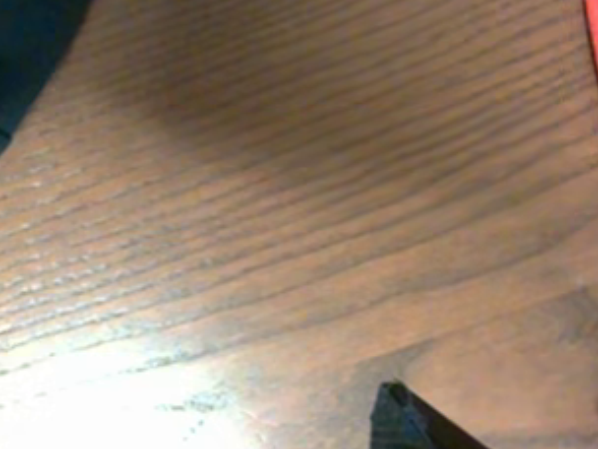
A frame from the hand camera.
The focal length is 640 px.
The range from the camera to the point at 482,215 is 22.3 cm.
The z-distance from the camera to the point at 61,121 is 19.6 cm.
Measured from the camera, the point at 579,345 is 23.1 cm away.
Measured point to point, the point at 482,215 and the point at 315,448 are 9.4 cm apart.
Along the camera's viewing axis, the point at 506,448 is 22.9 cm out.
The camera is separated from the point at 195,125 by 20.4 cm.
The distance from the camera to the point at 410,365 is 22.1 cm.
